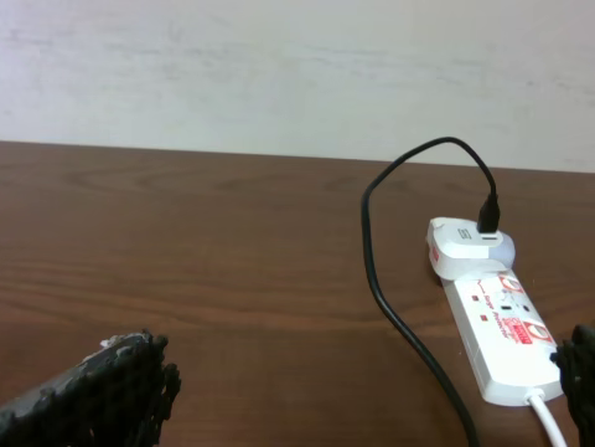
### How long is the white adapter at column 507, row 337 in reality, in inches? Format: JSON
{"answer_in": 6}

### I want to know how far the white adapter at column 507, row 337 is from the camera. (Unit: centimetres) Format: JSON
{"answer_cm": 30}

